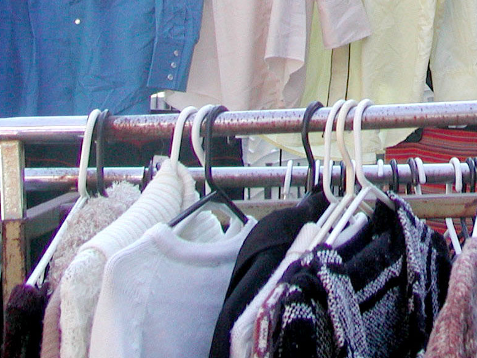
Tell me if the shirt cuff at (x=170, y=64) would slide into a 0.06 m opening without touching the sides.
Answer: no
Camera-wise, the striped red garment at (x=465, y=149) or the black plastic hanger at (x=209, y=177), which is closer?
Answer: The black plastic hanger.
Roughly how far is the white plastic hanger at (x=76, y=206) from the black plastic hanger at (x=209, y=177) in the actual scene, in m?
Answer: 0.16 m or so.
